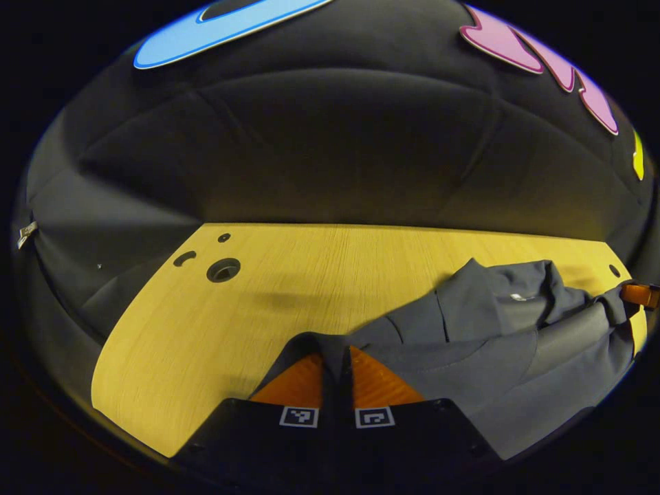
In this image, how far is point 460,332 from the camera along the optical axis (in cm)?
17.7

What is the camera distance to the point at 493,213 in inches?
10.89

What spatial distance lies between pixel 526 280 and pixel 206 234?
1.767 ft

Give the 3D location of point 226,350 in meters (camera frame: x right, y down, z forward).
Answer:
(-0.107, 0.118, 0.185)

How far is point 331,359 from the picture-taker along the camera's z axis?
0.388 ft

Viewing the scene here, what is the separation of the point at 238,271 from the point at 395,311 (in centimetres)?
21.0

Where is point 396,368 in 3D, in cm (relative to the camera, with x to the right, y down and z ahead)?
(5.6, 11.8, 15.7)

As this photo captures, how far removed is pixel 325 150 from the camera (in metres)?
0.239

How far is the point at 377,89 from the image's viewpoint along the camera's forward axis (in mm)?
161

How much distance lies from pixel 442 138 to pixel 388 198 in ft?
0.408

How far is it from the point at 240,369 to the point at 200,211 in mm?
330

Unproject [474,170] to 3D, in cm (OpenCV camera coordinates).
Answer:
(18.4, -11.4, 22.3)

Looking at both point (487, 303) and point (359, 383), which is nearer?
point (359, 383)

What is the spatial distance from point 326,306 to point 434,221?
0.224m

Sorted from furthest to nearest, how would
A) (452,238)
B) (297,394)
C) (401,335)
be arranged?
(452,238) > (401,335) > (297,394)

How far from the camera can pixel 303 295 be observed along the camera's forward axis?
0.809 ft

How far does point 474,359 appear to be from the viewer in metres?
0.148

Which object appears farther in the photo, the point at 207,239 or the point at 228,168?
the point at 207,239

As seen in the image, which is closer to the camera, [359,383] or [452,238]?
[359,383]

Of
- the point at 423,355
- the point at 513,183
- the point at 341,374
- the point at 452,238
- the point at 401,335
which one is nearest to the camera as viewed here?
the point at 341,374

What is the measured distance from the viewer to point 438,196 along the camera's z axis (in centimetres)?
27.5

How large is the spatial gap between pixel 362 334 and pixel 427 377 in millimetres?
77

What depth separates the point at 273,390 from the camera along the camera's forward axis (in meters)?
0.083
